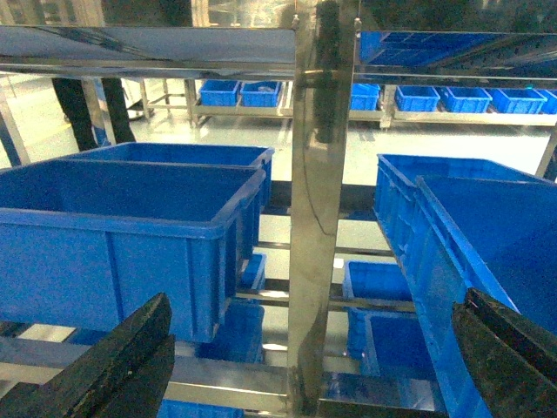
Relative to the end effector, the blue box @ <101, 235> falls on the left.
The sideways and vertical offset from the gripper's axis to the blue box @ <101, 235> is 9 in to the left and 6 in down.
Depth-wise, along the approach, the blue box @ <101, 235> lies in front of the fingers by 11 in.
